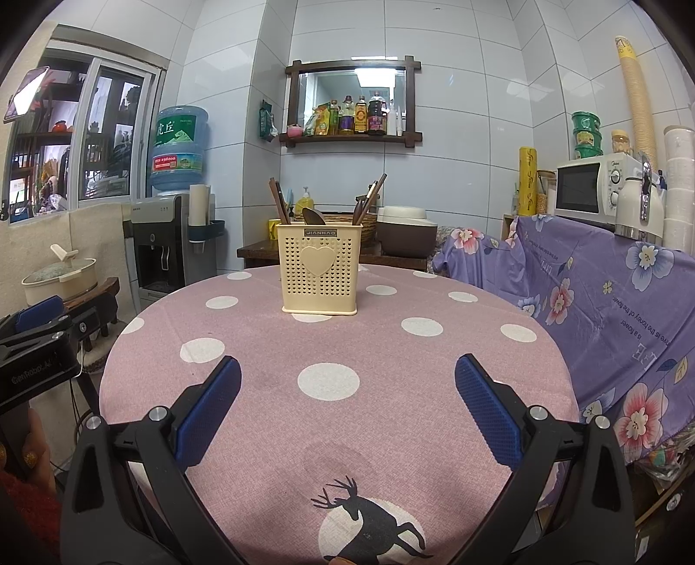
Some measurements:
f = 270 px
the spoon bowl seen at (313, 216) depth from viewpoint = 42.2 cm
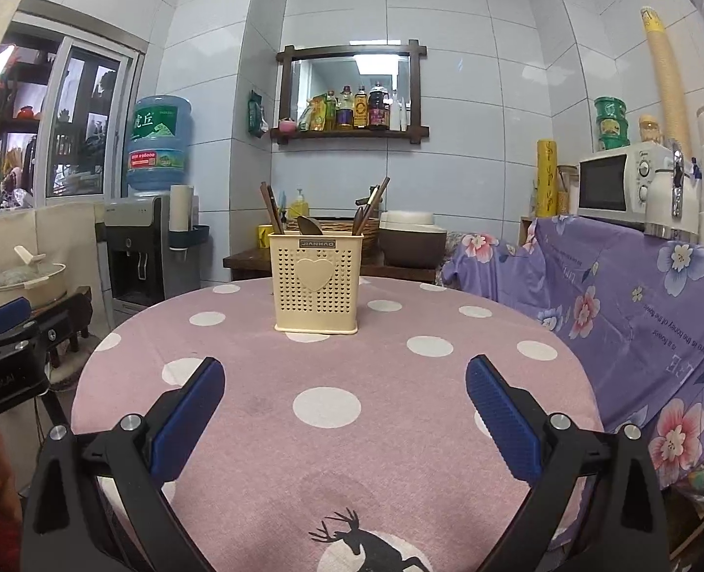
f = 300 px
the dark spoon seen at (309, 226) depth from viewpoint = 43.4 cm
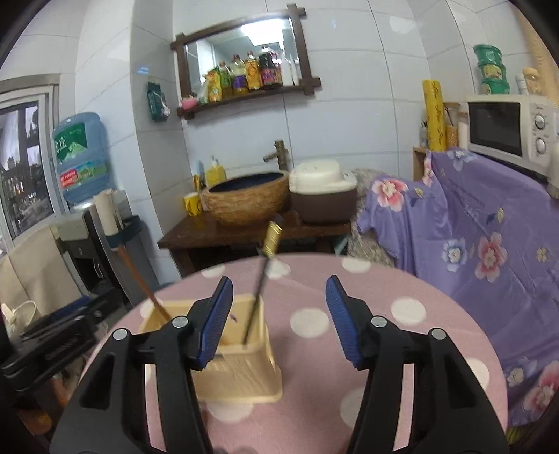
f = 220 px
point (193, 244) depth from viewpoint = 80.5 cm
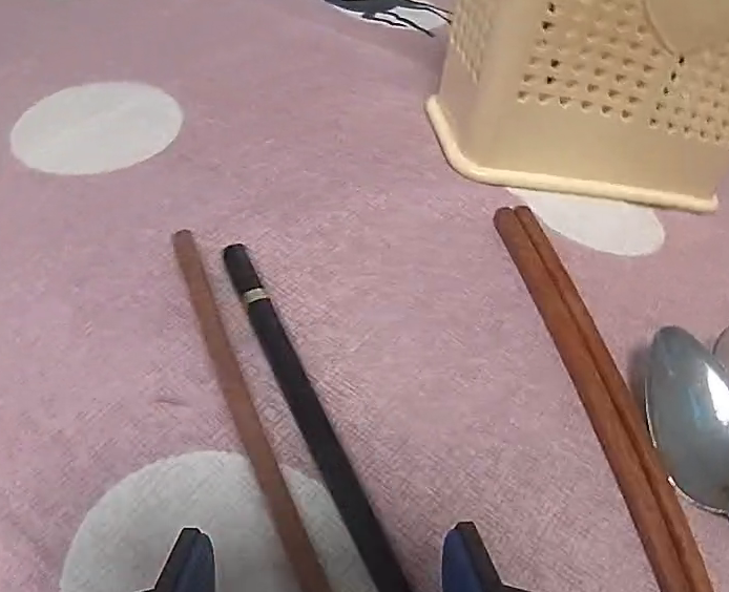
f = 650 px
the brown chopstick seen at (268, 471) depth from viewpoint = 14.2 cm
